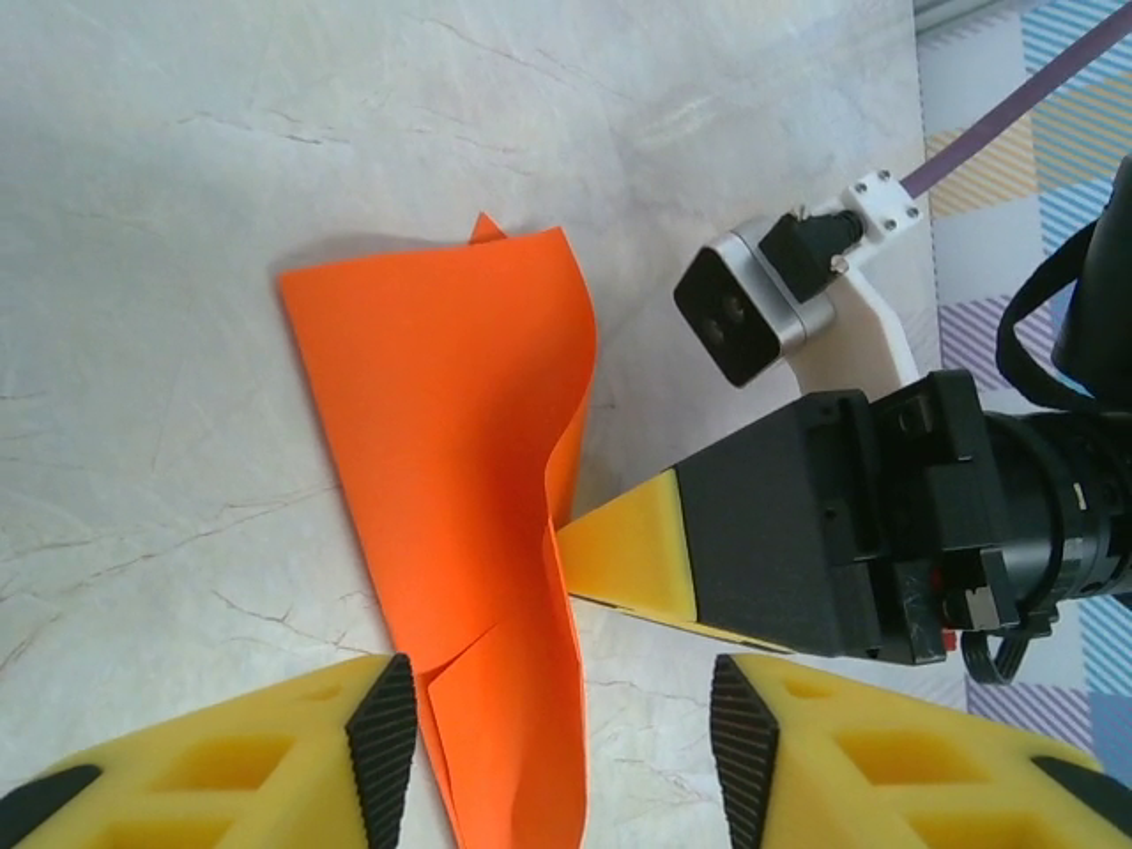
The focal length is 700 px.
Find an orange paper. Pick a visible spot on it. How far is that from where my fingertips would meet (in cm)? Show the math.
Where the fingertips would meet: at (561, 689), depth ≈ 9.3 cm
Orange paper: at (450, 358), depth ≈ 18.3 cm
Forward = object depth - fingertip depth = 18.3 - 9.3 = 9.0 cm
Right of the fingertips ≈ -2.9 cm
Down from the fingertips ≈ -5.3 cm
Straight-line distance = √(forward² + right² + down²) = √(9.0² + (-2.9)² + (-5.3)²) = 10.8 cm
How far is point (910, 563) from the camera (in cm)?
16.3
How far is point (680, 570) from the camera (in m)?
0.156
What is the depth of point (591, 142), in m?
0.243
